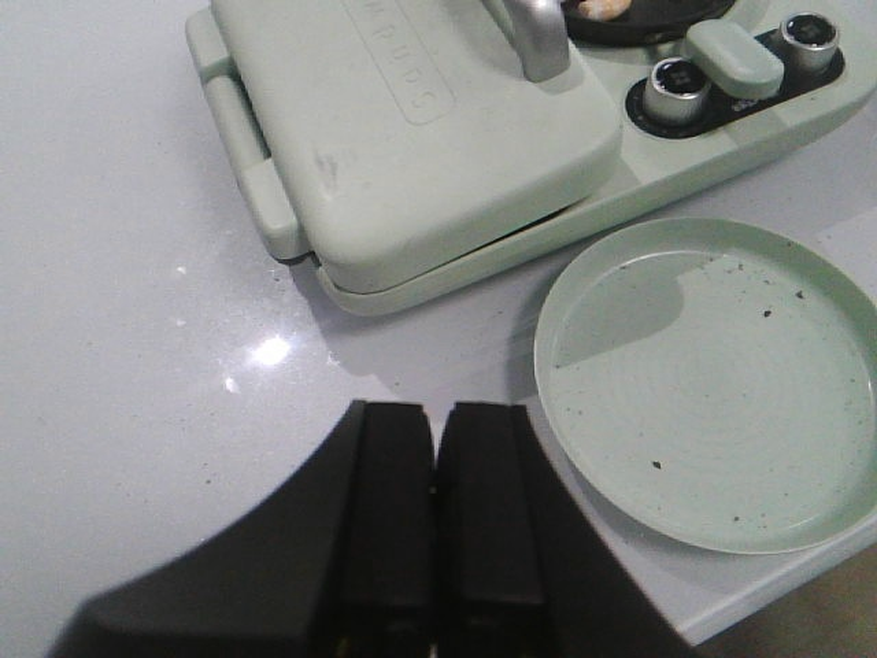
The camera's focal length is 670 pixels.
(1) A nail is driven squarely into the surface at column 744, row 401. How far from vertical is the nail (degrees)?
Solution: 1
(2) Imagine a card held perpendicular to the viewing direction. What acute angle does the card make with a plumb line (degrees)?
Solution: 62
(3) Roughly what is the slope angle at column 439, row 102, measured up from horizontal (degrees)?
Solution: 7
